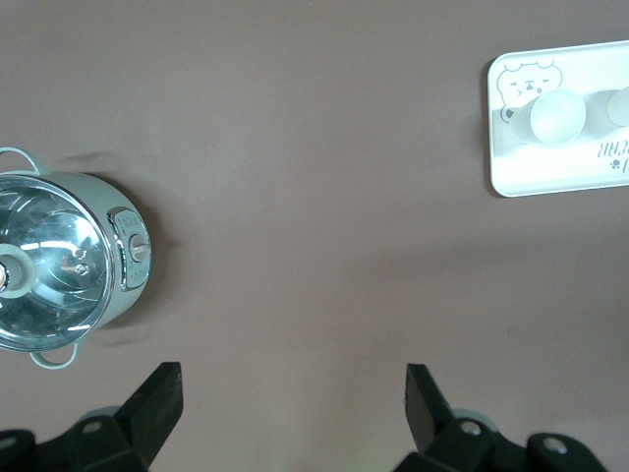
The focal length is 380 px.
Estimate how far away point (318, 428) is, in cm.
68.4
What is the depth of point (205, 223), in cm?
62.9
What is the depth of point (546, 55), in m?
0.588
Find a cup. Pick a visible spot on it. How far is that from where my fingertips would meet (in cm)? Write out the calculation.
Where the fingertips would meet: at (293, 384), depth ≈ 16.4 cm
Cup: at (551, 120), depth ≈ 55.3 cm
Ahead = object depth − fingertip depth = 55.3 − 16.4 = 38.9 cm
Right of the fingertips ≈ 35.3 cm
Down from the fingertips ≈ -23.8 cm
Straight-line distance = √(ahead² + right² + down²) = √(38.9² + 35.3² + (-23.8)²) = 57.7 cm
